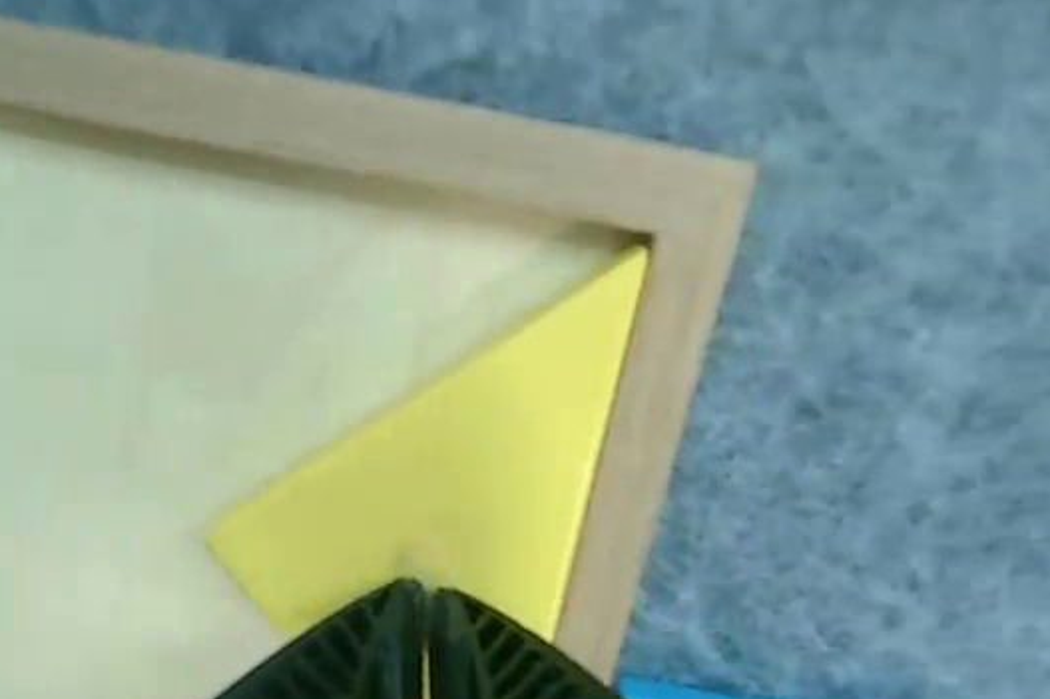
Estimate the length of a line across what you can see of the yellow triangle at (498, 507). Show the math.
Actual size ≈ 3.5 cm
Edges: (423, 392), (561, 604)
Size in pixels = √((561 − 423)² + (604 − 392)²) = 253 px
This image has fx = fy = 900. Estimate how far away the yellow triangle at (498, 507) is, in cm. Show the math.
Depth = focal length × actual size / size in pixels = 900 × 3.5 / 253 = 12.5 cm
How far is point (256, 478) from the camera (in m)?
0.13
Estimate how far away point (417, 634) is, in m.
0.12
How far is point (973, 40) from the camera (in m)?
0.11
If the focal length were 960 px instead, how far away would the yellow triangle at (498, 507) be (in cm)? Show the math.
Depth = focal length × actual size / size in pixels = 960 × 3.5 / 253 = 13.3 cm
